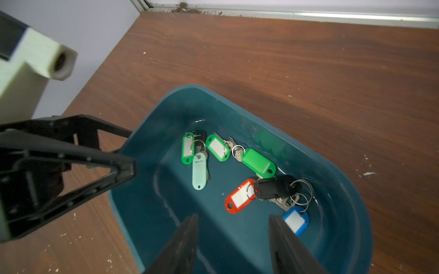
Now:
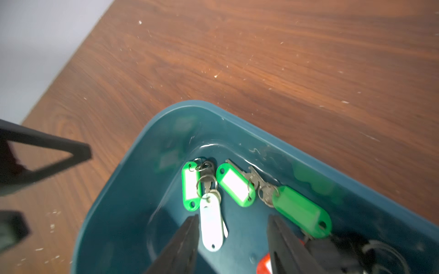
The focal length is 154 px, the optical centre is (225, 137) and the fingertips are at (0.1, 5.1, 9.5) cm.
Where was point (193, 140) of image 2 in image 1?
[191, 118]
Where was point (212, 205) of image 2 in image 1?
[201, 160]
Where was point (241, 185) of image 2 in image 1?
[222, 148]
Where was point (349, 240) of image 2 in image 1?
[284, 179]
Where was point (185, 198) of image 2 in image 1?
[182, 155]
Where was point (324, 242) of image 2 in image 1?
[269, 180]
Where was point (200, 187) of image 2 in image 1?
[194, 149]
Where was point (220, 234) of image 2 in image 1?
[205, 178]
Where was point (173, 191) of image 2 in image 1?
[172, 153]
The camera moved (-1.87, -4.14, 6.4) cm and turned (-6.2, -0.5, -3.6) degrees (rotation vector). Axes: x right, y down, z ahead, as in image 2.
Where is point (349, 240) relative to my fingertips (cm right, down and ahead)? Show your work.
Match in image 1: (284, 179)
Lens distortion: small
Without the rotation = (284, 179) rotated by (6.2, 0.5, 3.6) degrees = (282, 165)
Shift in y = 165 - 240 = -75 px
Pixels from centre = 165 - 137 = 28 px
Depth = (focal length * move down - pixels from centre * move ahead) / shift = (154 * (-4.14) - 28 * 6.4) / (-75) = (-637.56 - 179.2) / (-75) = -816.76 / (-75) = 10.9 cm
Right of the camera ≈ 8.8 cm
Down from the camera ≈ 6.8 cm
From the fingertips = (right, down, depth) - fingertips = (8.8, 6.8, 10.9) - (0.1, 5.1, 9.5) = (8.7, 1.7, 1.4) cm
Between the fingers? no
